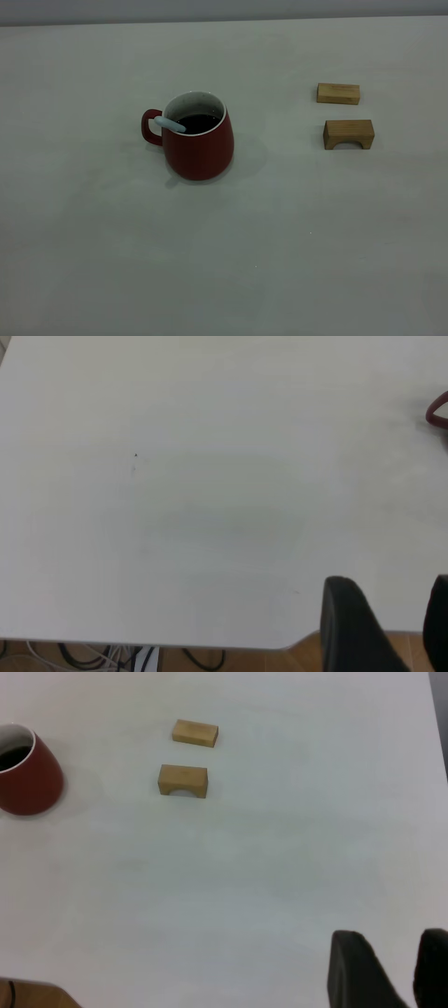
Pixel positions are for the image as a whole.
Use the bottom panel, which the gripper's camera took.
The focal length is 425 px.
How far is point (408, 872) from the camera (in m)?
0.538
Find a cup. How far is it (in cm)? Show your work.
Pixel: (27, 769)
Edges: (32, 730), (32, 815)
Span in pixels = 815 - 730 = 85 px
True span ≈ 11.0 cm
Depth = focal length · true span / span in pixels = 425 · 11.0 / 85 = 55.0 cm
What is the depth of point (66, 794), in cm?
59.5
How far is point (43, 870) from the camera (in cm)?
54.0
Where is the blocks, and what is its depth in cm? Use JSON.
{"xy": [183, 780], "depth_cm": 56.2}
